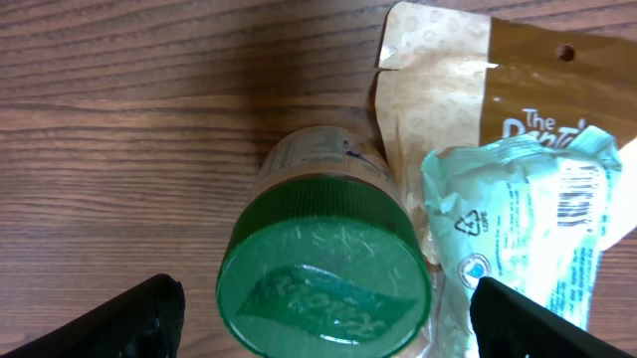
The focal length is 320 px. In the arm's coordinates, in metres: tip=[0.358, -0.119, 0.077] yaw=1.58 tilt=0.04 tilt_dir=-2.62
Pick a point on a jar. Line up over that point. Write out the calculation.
Jar: pixel (323, 289)
Spot straight below the gripper: (316, 293)
Error right in the picture ≈ 0.002 m
Error up in the picture ≈ 0.002 m
Picture right, in the arm's axes = (cos(yaw), sin(yaw)) = (cos(1.58), sin(1.58)) = (-0.009, 1.000)
Picture up, in the arm's axes = (-sin(yaw), cos(yaw)) = (-1.000, -0.009)
Move = error right · picture right + error up · picture up = 0.002 · (-0.009, 1.000) + 0.002 · (-1.000, -0.009) = (-0.002, 0.002) m
Target = tip + move = (0.358, -0.119) + (-0.002, 0.002) = (0.356, -0.117) m
Length of the move = √((-0.002)² + 0.002²) = 0.003 m
Lined up before moving (within 0.02 m)? 0.003 < 0.02, so yes
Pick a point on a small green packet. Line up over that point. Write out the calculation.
Small green packet: pixel (519, 194)
Spot straight below the gripper: (316, 293)
Error right in the picture ≈ 0.070 m
Error up in the picture ≈ 0.018 m
Picture right, in the arm's axes = (cos(yaw), sin(yaw)) = (cos(1.58), sin(1.58)) = (-0.009, 1.000)
Picture up, in the arm's axes = (-sin(yaw), cos(yaw)) = (-1.000, -0.009)
Move = error right · picture right + error up · picture up = 0.070 · (-0.009, 1.000) + 0.018 · (-1.000, -0.009) = (-0.019, 0.070) m
Target = tip + move = (0.358, -0.119) + (-0.019, 0.070) = (0.339, -0.049) m
Length of the move = √((-0.019)² + 0.070²) = 0.073 m
Lined up before moving (within 0.02 m)? 0.073 ≥ 0.02, so no
